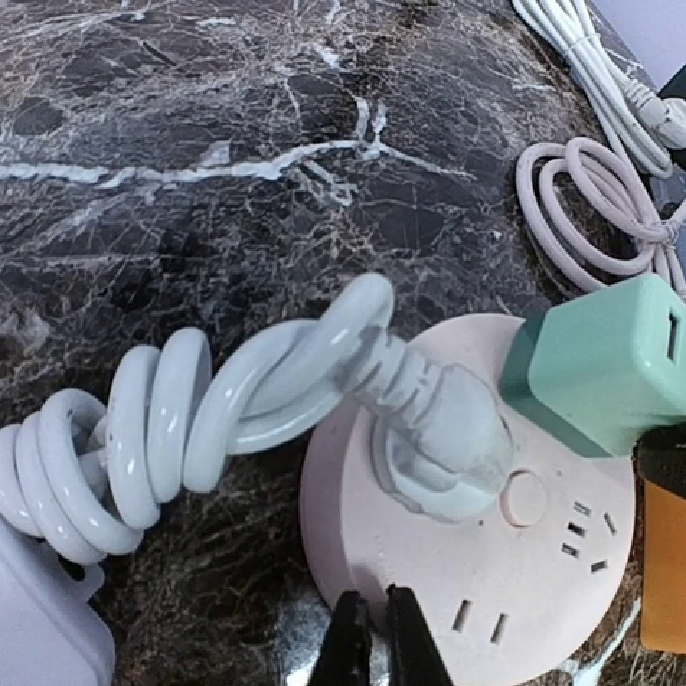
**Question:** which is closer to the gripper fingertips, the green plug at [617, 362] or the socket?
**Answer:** socket

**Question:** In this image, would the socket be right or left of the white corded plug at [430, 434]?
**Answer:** right

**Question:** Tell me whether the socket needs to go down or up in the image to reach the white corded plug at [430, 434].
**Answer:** up

